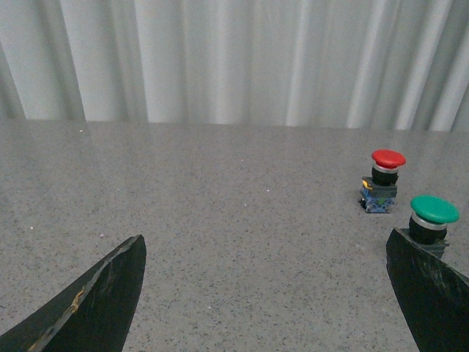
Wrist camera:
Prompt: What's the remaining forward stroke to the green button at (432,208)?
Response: Approx. 13.5cm.

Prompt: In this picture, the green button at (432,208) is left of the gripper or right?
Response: Right.

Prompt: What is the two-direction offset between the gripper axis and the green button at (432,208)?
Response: Right 17.0cm and down 8.3cm.

